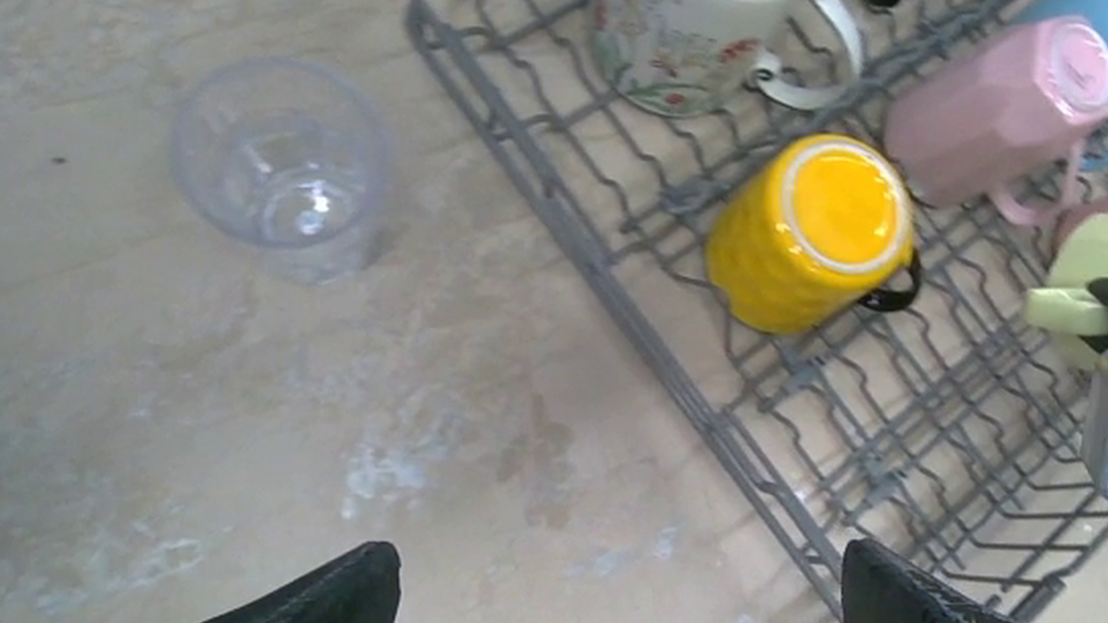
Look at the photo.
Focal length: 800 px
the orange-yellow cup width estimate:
11 centimetres.
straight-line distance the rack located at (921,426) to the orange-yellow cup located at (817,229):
17 centimetres.
